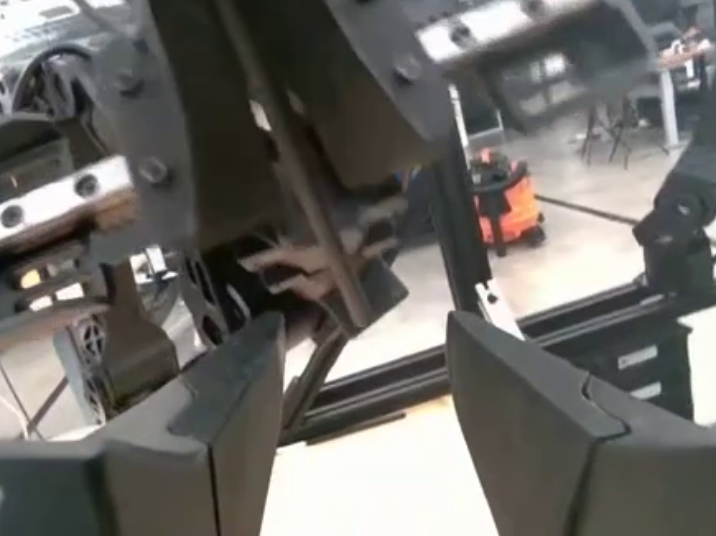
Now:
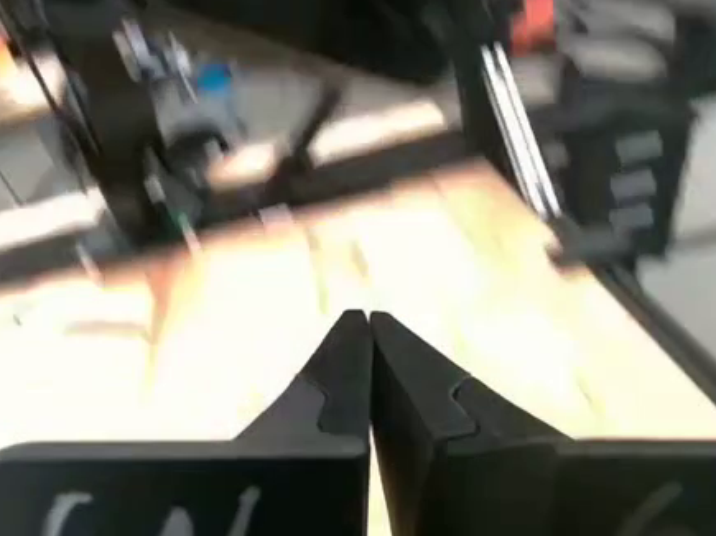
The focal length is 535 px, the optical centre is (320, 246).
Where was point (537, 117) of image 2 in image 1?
[533, 330]
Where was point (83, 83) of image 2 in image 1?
[104, 333]
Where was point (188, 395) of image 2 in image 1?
out of view
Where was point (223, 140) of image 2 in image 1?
hidden
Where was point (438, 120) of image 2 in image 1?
[442, 341]
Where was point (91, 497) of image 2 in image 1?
on the gripper
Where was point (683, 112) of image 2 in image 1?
[679, 328]
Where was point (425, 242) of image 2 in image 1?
[442, 476]
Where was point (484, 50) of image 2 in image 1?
[479, 286]
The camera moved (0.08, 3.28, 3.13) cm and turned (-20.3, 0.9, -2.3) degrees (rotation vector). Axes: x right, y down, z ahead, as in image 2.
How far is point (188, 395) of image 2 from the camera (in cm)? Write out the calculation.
In image 1: out of view, so can't triangulate
Estimated depth: about 36.6 cm
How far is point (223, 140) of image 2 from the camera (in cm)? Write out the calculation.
In image 1: hidden, so can't triangulate
Estimated depth: about 69.8 cm
